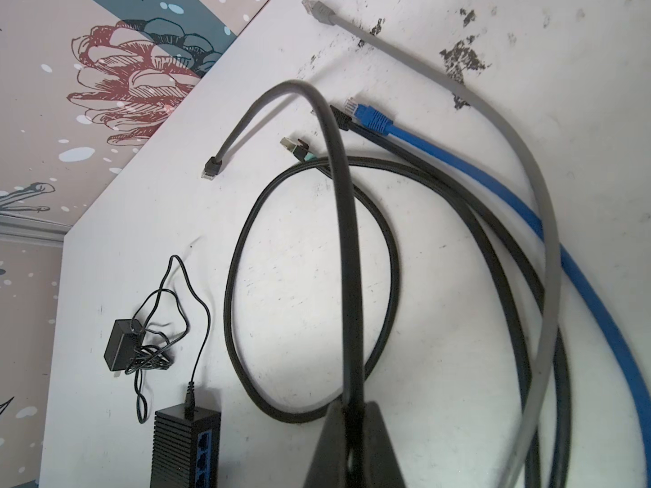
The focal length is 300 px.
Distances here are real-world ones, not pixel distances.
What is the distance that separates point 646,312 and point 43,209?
93.7 centimetres

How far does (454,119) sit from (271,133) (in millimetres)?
184

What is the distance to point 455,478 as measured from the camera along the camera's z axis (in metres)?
0.158

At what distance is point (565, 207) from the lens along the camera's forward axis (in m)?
0.144

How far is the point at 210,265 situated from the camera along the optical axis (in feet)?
1.121

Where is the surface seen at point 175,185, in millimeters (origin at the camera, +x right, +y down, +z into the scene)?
(-197, -73, 424)

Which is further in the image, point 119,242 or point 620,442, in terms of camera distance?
point 119,242

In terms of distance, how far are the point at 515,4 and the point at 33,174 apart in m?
0.778

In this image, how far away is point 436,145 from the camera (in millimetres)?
194

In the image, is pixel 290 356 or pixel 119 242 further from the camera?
pixel 119 242

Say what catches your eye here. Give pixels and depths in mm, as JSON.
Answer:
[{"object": "switch", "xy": [185, 459], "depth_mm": 269}]

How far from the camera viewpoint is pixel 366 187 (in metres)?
0.224

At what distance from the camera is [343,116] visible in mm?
239

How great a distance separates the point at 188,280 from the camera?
35.5cm

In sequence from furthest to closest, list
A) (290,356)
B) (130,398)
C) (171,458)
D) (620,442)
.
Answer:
1. (130,398)
2. (171,458)
3. (290,356)
4. (620,442)

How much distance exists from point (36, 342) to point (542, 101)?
0.923 m

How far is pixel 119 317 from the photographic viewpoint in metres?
0.469

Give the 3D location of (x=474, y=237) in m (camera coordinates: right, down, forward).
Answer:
(0.085, -0.003, 0.165)
